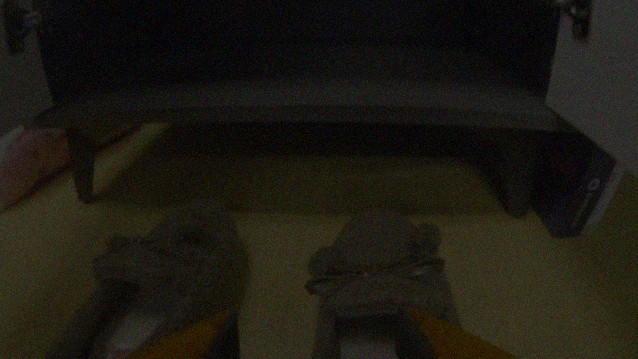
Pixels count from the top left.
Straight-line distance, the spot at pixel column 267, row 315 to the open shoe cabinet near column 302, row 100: 0.171 m.
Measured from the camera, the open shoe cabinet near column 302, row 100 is 0.234 m away.
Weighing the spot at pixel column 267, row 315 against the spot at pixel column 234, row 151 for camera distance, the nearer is the spot at pixel column 267, row 315.
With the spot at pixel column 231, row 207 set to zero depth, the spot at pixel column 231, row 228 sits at -0.079 m.
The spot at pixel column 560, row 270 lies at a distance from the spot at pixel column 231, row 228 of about 0.279 m.
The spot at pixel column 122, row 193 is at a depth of 0.338 m.
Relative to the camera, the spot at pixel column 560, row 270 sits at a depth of 0.241 m.
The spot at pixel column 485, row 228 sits 0.293 m from the camera.
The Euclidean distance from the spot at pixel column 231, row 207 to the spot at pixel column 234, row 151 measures 0.115 m.
